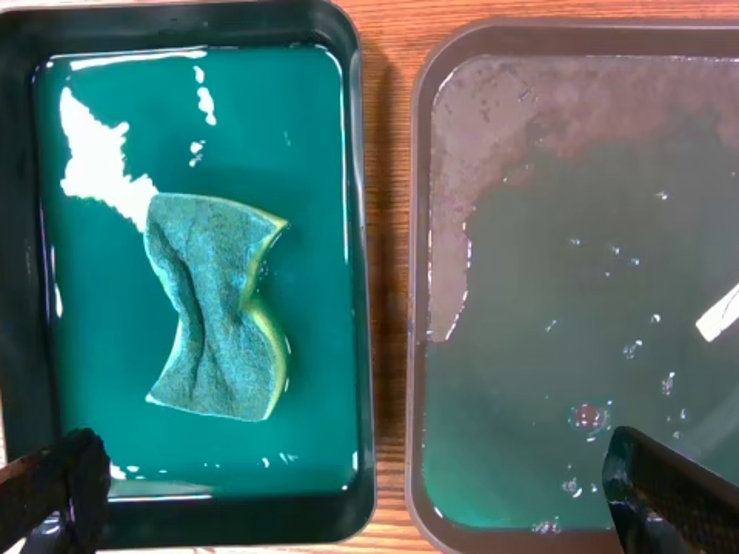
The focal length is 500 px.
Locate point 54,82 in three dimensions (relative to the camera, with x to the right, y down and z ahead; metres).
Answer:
(-0.170, -0.105, 0.264)

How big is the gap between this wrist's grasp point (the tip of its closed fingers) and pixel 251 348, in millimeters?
166

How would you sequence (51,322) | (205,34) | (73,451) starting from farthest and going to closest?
(51,322)
(205,34)
(73,451)

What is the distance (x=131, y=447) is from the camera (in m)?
0.28

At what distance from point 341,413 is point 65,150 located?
211 millimetres

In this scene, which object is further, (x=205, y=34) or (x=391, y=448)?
(x=391, y=448)

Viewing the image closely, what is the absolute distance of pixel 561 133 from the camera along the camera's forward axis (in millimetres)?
279

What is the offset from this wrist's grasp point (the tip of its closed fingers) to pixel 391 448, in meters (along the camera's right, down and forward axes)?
(0.016, 0.066, 0.196)

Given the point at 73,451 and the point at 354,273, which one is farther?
the point at 354,273

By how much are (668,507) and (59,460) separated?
99mm

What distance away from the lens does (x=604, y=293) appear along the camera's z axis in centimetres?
28.7

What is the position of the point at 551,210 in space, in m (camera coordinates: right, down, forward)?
(0.102, -0.037, 0.282)

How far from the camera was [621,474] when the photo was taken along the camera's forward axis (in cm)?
9.5

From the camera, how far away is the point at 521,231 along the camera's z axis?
0.28 meters

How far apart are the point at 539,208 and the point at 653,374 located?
4.66 inches

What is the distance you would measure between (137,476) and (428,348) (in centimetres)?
18.4

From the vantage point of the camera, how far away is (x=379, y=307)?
284mm

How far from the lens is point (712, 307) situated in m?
0.29

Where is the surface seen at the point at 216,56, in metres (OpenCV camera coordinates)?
(-0.083, -0.119, 0.266)

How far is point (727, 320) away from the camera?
0.29 metres

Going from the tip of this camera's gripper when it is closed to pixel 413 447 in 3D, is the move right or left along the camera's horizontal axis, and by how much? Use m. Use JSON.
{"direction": "right", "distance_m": 0.028}

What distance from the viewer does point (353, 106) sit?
0.864 feet

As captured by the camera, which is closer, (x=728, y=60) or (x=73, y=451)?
(x=73, y=451)

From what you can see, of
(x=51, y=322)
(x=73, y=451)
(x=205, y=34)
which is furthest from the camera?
(x=51, y=322)

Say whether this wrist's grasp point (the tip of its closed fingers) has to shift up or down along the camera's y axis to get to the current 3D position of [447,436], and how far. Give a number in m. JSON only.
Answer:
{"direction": "down", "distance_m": 0.058}

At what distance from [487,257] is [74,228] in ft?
0.76

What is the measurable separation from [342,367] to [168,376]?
3.64 inches
